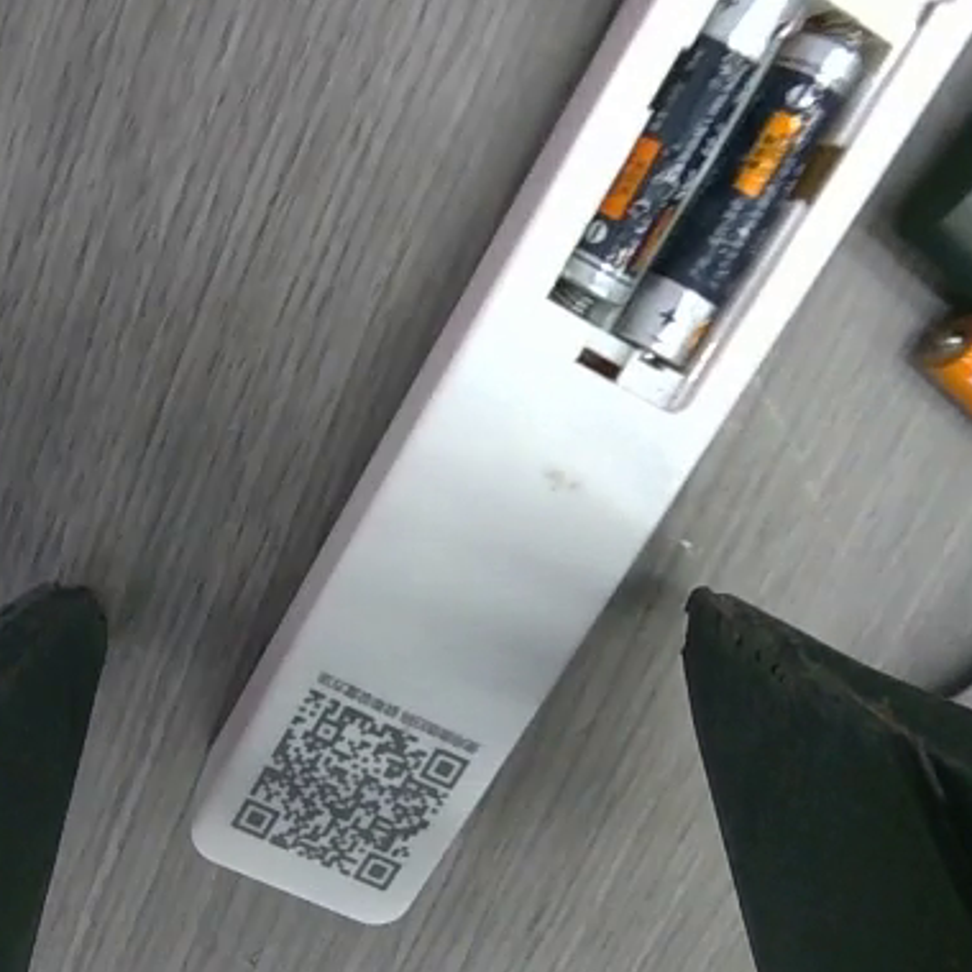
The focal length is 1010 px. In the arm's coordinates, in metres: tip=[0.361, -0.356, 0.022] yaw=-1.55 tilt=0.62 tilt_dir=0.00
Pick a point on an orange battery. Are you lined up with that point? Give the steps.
Orange battery: at (970, 364)
Going straight down, the gripper lands at: (391, 609)
Error right in the image ≈ 0.081 m
Error up in the image ≈ 0.037 m
Image right, in the arm's axes = (cos(yaw), sin(yaw)) = (cos(-1.55), sin(-1.55)) = (0.021, -1.000)
Image up, in the arm's axes = (-sin(yaw), cos(yaw)) = (1.000, 0.021)
Move = error right × image right + error up × image up = 0.081 × (0.021, -1.000) + 0.037 × (1.000, 0.021) = (0.039, -0.080) m
Target = tip + move = (0.361, -0.356) + (0.039, -0.080) = (0.400, -0.436) m
Distance to move = √(0.039² + (-0.080)²) = 0.089 m
Lined up (within 0.02 m)? 0.089 ≥ 0.02, so no
